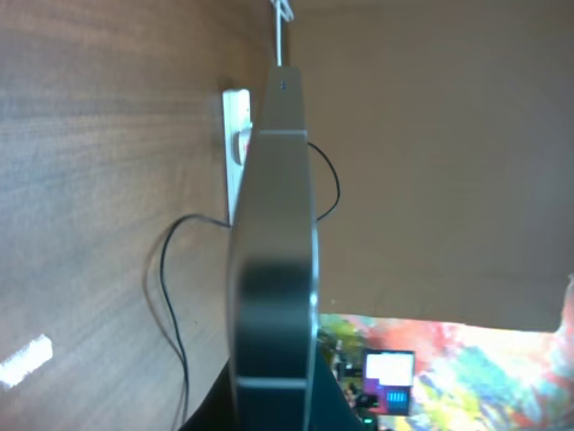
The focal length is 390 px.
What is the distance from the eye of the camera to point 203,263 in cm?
50.5

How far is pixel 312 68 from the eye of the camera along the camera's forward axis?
89.7 cm

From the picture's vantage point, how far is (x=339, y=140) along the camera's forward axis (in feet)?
3.060

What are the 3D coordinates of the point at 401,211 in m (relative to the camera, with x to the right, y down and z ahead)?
(0.277, -0.010, 0.948)

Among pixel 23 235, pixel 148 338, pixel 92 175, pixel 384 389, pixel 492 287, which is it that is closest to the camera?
pixel 23 235

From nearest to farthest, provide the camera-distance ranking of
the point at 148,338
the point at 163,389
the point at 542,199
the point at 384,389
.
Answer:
the point at 148,338 < the point at 163,389 < the point at 542,199 < the point at 384,389

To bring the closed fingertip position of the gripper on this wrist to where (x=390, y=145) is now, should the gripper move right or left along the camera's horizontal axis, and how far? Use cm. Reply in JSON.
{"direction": "right", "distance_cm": 24.4}

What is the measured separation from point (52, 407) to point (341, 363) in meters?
2.431

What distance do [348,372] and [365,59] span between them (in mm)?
2152

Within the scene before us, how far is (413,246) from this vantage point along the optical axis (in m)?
0.966

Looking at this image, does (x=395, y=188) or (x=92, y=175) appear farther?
(x=395, y=188)

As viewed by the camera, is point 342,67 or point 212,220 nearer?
point 212,220

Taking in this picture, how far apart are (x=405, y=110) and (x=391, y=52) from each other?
5.16 inches

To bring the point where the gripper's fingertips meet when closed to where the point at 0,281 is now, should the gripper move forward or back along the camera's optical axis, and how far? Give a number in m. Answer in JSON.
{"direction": "forward", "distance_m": 0.134}

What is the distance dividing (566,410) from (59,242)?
3.244m

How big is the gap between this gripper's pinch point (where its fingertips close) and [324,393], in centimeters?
3.2

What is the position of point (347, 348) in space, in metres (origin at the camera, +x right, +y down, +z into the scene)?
(0.406, 0.897, 2.609)

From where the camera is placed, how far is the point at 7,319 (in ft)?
0.768

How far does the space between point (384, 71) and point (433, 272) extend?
0.498m

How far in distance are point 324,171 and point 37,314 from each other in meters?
0.769

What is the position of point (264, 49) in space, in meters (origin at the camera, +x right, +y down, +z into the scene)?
(-0.041, -0.308, 0.720)

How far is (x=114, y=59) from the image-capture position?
319mm

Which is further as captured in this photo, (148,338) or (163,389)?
(163,389)

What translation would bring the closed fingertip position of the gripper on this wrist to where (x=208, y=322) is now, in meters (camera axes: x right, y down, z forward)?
(-0.104, 0.112, 0.431)

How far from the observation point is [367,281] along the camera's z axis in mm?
1018

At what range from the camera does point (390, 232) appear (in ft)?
3.176

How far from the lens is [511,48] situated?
80.7cm
